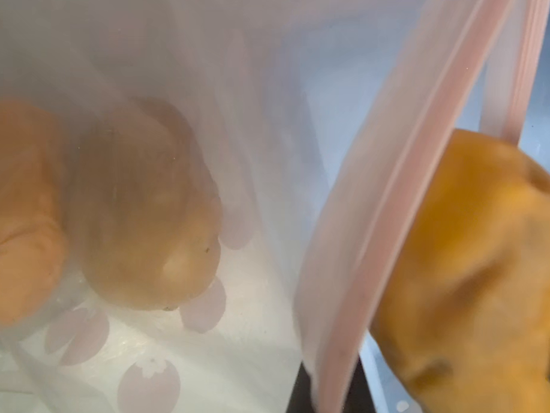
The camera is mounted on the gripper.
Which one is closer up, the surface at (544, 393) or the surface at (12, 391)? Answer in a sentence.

Pretty sure it's the surface at (544, 393).

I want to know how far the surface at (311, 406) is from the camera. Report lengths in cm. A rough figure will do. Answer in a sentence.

I'd say 8 cm.

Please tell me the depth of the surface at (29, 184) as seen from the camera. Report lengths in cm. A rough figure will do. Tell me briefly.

18 cm or so.

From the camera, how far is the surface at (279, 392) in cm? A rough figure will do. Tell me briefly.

Roughly 26 cm from the viewpoint.

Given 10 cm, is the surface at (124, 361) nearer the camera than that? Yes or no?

no

